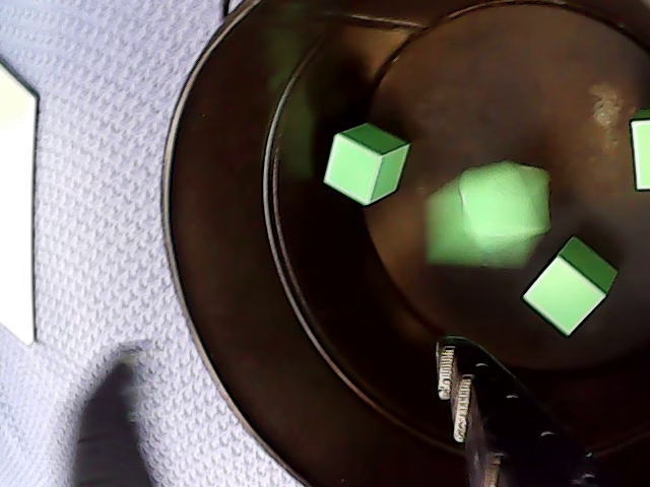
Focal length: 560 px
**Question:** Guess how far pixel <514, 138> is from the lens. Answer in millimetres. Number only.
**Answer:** 199

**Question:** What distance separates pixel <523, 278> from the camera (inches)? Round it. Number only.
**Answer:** 8

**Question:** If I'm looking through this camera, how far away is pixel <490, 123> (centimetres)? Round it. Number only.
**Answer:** 20

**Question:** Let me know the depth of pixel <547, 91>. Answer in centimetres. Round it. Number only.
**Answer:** 19

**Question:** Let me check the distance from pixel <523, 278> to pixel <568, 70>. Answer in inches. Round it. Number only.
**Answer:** 3

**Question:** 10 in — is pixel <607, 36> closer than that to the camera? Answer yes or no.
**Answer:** Yes.

